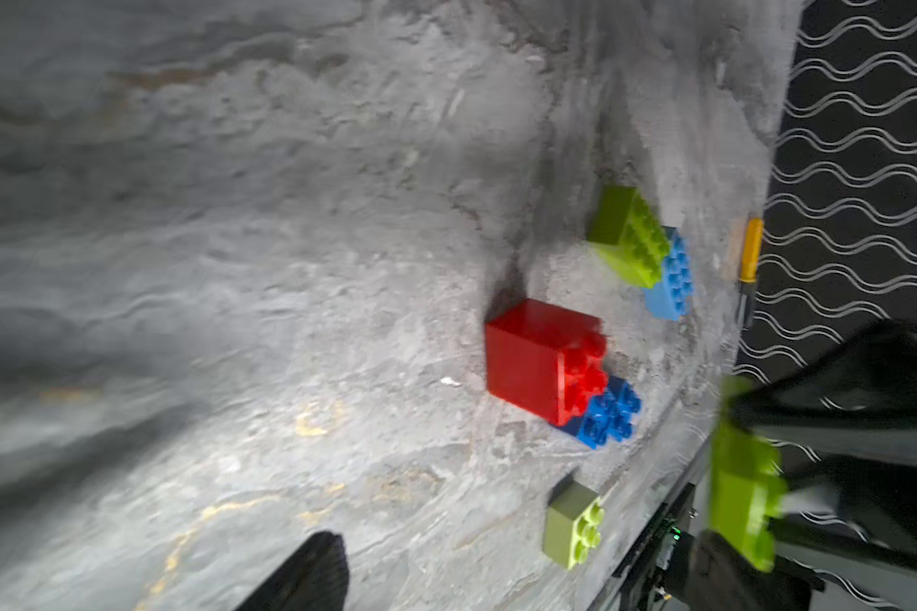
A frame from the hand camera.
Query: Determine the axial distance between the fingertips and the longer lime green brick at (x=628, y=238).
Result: Around 16.0 centimetres forward.
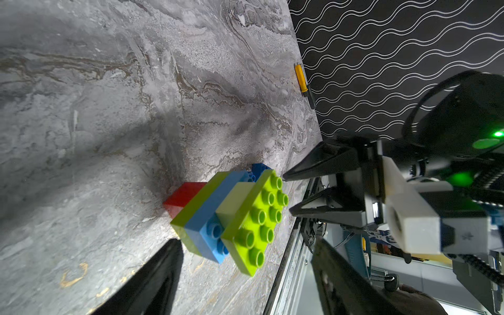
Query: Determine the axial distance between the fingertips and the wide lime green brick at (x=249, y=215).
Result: Around 2.0 centimetres forward.
